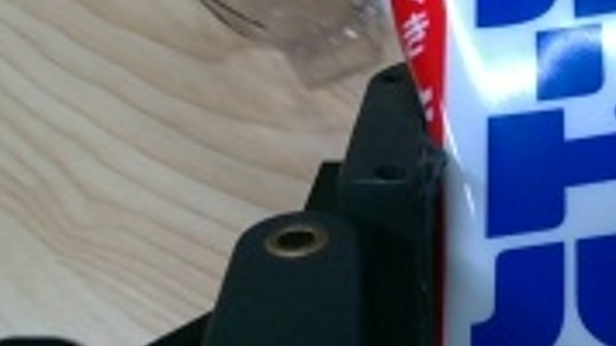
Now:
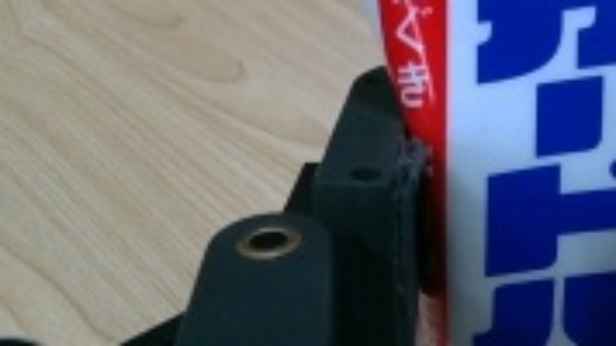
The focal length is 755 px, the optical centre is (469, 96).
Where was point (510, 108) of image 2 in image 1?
moved
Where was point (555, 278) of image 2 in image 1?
moved
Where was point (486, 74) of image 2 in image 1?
moved
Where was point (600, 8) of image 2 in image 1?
moved
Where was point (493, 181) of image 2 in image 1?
moved
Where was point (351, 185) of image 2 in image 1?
on the gripper
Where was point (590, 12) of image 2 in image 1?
moved
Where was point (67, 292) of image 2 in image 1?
out of view
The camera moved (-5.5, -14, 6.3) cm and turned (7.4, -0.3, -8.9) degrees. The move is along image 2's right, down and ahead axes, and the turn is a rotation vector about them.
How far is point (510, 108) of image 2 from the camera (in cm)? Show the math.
In image 1: it moved, so can't triangulate
Depth ≈ 7.8 cm
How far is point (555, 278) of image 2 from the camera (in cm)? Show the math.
In image 1: it moved, so can't triangulate
Depth ≈ 8.5 cm
